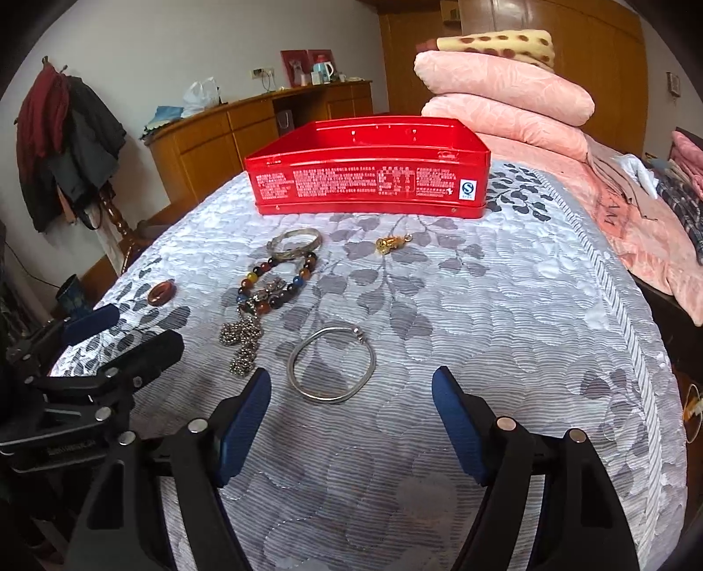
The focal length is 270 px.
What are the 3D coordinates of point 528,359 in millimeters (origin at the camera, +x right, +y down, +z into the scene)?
(100, 34, 126)

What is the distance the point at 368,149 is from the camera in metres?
0.208

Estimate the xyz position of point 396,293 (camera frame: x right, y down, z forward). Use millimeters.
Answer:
(30, -4, 176)

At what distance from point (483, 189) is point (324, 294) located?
0.172 meters

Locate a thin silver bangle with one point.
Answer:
(331, 369)

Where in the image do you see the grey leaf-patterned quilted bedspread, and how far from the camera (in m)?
(505,330), 0.143 m

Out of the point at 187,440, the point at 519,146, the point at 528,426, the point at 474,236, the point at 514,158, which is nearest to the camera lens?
the point at 187,440

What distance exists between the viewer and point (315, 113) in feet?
6.335

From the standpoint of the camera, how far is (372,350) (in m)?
0.147

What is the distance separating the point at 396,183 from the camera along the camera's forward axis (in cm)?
22.6

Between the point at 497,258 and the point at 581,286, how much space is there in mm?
78

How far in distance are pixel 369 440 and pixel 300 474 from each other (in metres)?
0.035

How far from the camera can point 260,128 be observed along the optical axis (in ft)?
4.805

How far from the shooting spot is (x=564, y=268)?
0.172 meters

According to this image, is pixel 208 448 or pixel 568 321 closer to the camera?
pixel 208 448

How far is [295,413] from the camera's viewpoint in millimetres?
125

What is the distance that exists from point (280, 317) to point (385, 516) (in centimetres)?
13.1

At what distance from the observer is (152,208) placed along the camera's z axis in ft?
4.722

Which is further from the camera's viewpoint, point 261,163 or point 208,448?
point 261,163
